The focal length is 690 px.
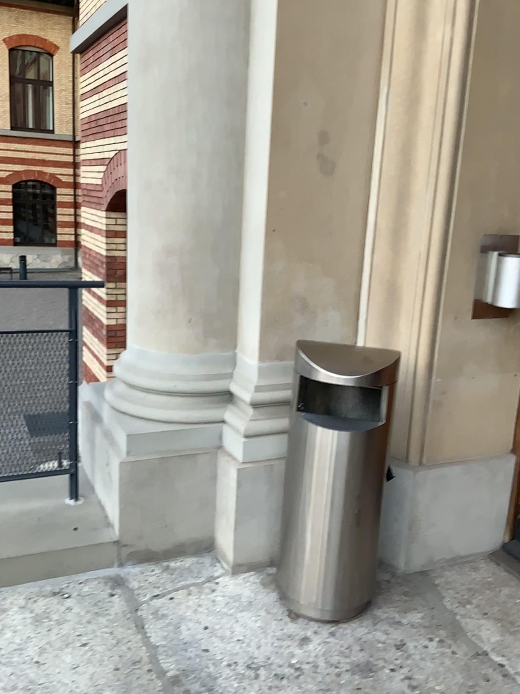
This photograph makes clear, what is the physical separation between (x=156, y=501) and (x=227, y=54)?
1887 mm

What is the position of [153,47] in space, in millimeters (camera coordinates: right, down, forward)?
(-434, -1221, 2801)

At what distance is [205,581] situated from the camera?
2819mm

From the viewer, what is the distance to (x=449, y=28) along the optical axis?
2.60m

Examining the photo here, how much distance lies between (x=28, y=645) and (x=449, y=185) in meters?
2.30

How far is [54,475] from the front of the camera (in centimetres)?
323

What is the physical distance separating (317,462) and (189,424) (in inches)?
28.3

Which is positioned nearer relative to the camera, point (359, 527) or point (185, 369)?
point (359, 527)

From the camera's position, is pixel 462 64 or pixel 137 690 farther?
pixel 462 64

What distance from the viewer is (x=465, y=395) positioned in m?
2.96

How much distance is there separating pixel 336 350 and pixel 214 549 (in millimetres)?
1115

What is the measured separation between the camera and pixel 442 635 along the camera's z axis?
258 centimetres

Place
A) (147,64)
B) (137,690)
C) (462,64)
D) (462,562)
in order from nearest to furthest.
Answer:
(137,690) < (462,64) < (147,64) < (462,562)

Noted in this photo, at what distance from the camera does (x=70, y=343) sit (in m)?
3.03

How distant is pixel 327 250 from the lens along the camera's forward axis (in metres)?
2.93

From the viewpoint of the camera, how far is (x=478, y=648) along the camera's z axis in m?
2.51

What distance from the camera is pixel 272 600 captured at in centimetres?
274

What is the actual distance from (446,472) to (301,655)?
103 centimetres

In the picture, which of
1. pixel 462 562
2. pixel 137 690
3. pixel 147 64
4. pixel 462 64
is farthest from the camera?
pixel 462 562

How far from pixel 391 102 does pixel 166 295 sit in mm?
1216

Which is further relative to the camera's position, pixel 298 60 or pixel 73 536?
pixel 73 536

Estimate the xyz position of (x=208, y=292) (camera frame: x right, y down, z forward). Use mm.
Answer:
(-224, -238, 2977)

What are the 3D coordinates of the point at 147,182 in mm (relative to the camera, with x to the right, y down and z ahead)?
(-482, -702, 2934)
